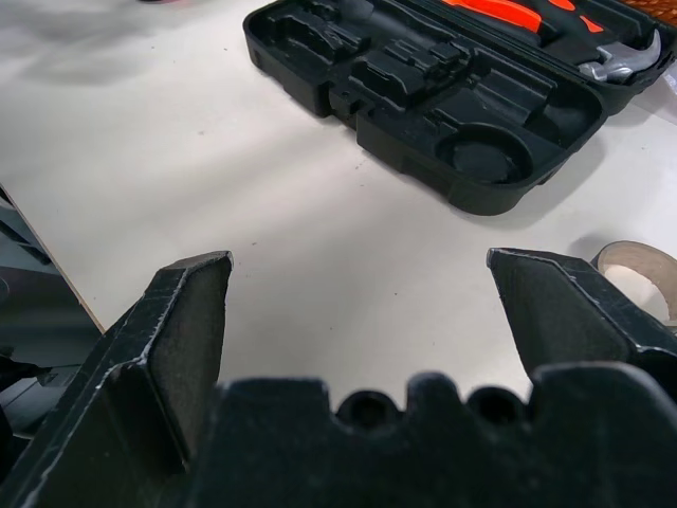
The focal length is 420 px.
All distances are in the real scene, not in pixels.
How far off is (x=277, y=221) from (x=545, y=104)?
0.668 feet

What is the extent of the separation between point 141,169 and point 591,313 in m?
0.252

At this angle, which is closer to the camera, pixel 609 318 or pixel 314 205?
pixel 609 318

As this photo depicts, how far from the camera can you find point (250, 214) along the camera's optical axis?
0.236m

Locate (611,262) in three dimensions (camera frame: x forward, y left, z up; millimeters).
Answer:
(234, -156, -7)

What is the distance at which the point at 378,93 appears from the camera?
0.927ft

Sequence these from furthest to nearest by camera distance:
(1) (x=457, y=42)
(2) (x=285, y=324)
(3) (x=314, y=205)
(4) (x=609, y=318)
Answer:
(1) (x=457, y=42), (3) (x=314, y=205), (2) (x=285, y=324), (4) (x=609, y=318)

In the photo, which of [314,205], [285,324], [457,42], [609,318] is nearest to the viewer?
[609,318]

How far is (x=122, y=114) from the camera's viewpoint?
0.915 ft

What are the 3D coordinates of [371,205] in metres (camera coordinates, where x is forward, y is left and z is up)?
(0.245, -0.021, 0.027)

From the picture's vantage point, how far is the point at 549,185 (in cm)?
26.9

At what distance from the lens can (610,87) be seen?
0.941 ft

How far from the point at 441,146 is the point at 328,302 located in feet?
0.396

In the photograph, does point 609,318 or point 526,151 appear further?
point 526,151

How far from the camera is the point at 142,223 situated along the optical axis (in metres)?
0.229

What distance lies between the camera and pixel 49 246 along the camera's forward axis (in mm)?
218

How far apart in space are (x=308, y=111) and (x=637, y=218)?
224 millimetres

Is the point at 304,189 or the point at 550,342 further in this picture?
the point at 304,189

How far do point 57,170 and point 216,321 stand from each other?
0.729 ft

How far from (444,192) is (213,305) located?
0.603 feet

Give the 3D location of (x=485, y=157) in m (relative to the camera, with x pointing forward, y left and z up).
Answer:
(0.253, -0.090, 0.057)

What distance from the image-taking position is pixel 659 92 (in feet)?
1.106

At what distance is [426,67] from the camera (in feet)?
0.941
